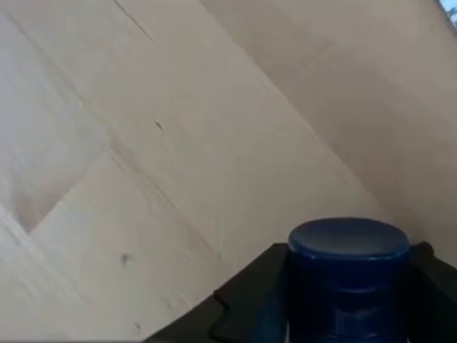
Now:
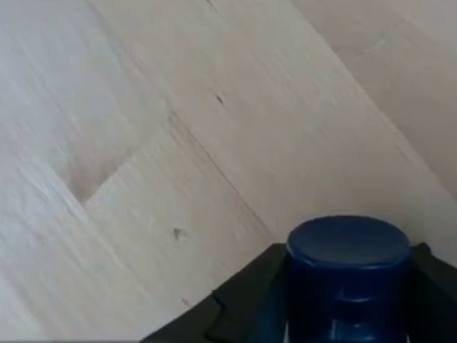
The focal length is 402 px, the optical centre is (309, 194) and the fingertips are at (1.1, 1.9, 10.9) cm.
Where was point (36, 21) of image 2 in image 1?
out of view
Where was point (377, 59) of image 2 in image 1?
[309, 82]
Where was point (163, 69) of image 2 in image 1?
[100, 96]
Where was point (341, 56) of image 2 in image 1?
[273, 79]
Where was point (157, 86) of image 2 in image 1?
[95, 113]
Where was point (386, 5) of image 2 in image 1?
[312, 28]
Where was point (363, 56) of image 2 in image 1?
[295, 78]
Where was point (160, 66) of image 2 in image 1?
[98, 93]
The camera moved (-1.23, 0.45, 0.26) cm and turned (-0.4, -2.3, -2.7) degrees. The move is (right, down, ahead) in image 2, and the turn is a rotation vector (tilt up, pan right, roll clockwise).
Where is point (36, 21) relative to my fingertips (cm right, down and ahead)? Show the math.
Match in image 1: out of view, so can't triangulate
Depth: about 12.7 cm
Right of the camera = (x - centre x) * depth / focal length = (36 - 309) * 12.7 / 402 = -8.6 cm
Down from the camera = (y - centre y) * depth / focal length = (21 - 194) * 12.7 / 402 = -5.5 cm
Offset = (right, down, depth) - fingertips = (-8.6, -5.5, 12.7) - (1.1, 1.9, 10.9) = (-9.7, -7.4, 1.8) cm
Between the fingers? no
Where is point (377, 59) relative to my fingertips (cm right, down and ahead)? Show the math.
Match in image 1: (309, 82)
Lens distortion: small
Without the rotation = (309, 82) rotated by (0.4, 2.3, 2.7) degrees = (331, 79)
Disparity in x = 331 - 377 = -46 px
Pixels from centre = 331 - 309 = 22 px
Depth = (focal length * move right - pixels from centre * move ahead) / disparity = (402 * (-1.23) - 22 * 0.26) / (-46) = (-494.46 - 5.72) / (-46) = -500.18 / (-46) = 10.9 cm
Right of the camera = (x - centre x) * depth / focal length = (377 - 309) * 10.9 / 402 = 1.8 cm
Down from the camera = (y - centre y) * depth / focal length = (59 - 194) * 10.9 / 402 = -3.7 cm
Offset = (right, down, depth) - fingertips = (1.8, -3.7, 10.9) - (1.1, 1.9, 10.9) = (0.7, -5.6, 0.0) cm
Between the fingers? no
